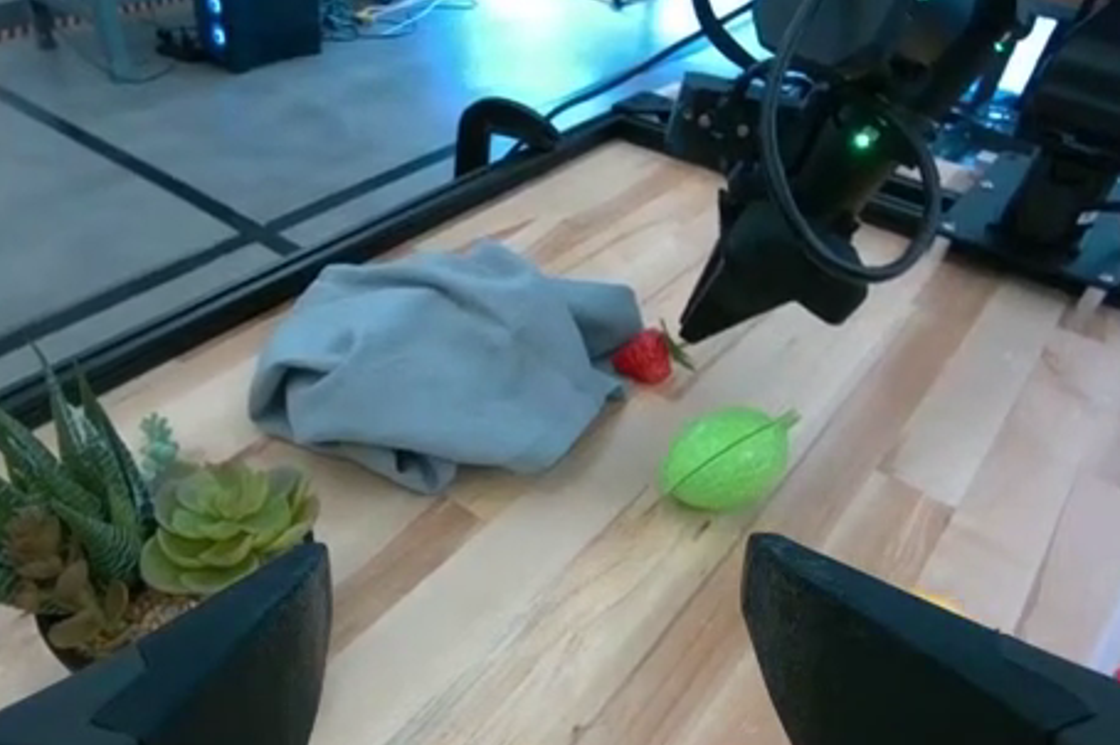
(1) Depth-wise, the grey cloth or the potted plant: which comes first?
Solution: potted plant
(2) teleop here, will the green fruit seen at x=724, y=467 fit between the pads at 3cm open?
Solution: No
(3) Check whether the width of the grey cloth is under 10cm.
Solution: No
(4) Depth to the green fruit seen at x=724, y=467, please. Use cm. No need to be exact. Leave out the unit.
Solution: 39
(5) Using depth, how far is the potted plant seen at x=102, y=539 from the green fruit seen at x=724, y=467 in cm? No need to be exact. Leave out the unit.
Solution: 28
